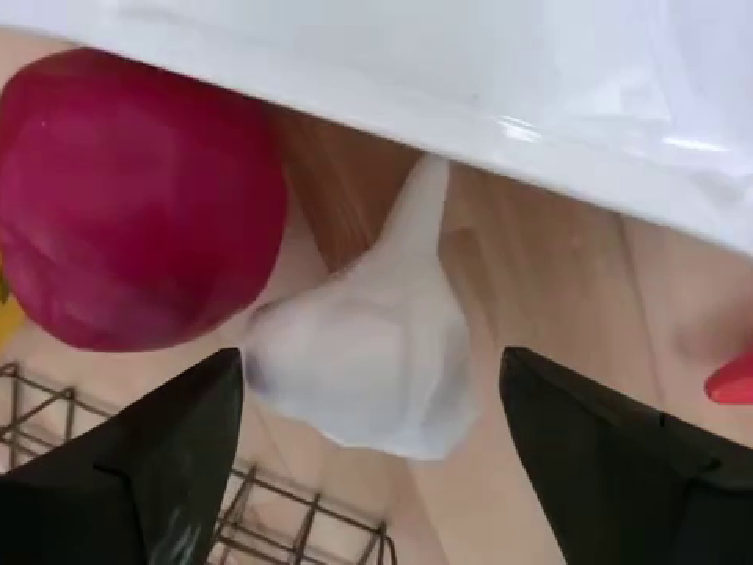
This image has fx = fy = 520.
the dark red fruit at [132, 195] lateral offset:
4.4 centimeters left
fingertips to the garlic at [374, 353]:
0.6 centimeters
